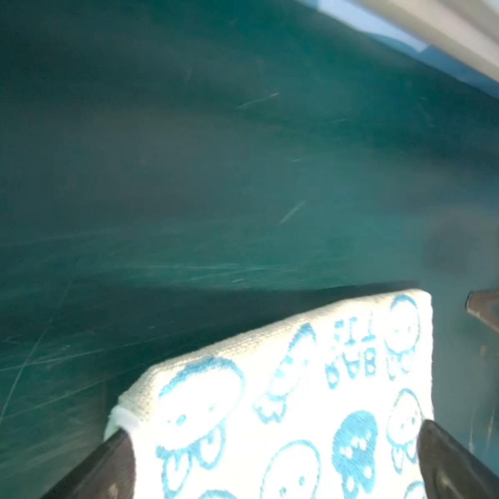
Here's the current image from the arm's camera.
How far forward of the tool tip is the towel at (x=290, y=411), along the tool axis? 5.3 cm.
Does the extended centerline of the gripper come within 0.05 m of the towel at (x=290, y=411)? No.
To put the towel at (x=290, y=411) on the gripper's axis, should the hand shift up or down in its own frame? Down.
